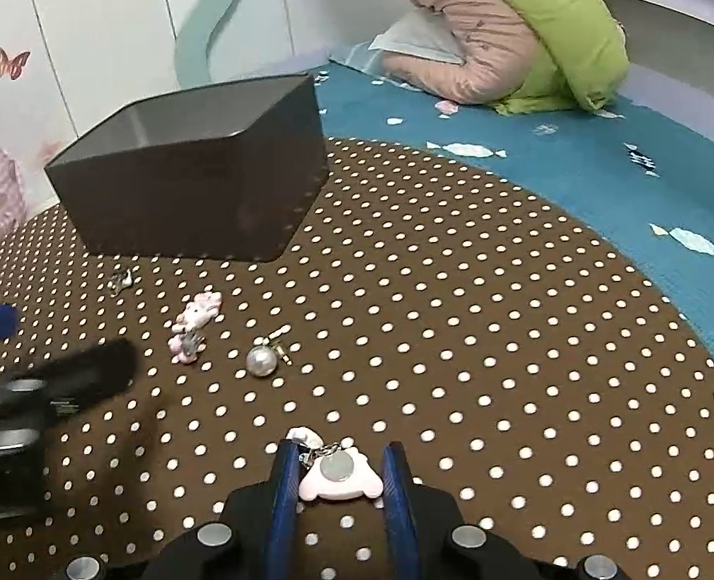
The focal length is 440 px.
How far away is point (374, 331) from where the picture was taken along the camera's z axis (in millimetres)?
173

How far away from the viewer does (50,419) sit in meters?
0.088

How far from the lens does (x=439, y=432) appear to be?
0.450 feet

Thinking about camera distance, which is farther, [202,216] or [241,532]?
[202,216]

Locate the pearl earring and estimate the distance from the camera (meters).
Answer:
(263,361), 0.157 meters

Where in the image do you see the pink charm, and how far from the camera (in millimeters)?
(196, 318), 182 millimeters

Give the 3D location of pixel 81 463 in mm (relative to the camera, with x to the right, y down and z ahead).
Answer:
(-109, 66, 138)

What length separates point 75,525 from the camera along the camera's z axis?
11.8cm

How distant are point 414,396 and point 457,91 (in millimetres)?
1128

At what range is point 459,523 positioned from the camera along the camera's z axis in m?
0.079

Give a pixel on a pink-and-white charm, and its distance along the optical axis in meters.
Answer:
(340, 476), 0.122 meters

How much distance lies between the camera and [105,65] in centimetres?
107.9

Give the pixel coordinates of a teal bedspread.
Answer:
(658, 182)

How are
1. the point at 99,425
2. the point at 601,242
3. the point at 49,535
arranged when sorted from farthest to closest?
the point at 601,242
the point at 99,425
the point at 49,535

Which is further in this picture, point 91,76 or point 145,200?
point 91,76

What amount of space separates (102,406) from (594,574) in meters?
0.183

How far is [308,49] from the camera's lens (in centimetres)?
143.8

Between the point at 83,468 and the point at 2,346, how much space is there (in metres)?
0.126

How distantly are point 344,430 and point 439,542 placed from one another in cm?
7.2

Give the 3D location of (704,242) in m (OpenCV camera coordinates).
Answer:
(0.648, -0.113, 0.624)

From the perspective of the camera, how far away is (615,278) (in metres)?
0.181
